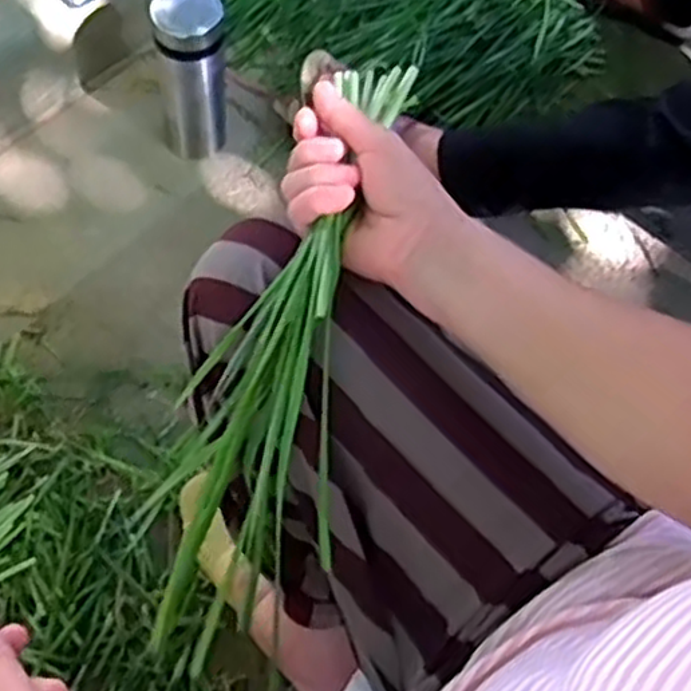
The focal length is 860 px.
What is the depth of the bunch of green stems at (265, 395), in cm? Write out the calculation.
Opposite edges: (414, 66), (150, 651)
Physical span ≈ 38.2 cm
Apparent span = √((414 - 150)² + (651 - 66)²) = 642 px
Depth = focal length · physical span / apparent span = 860 · 38.2 / 642 = 51.2 cm
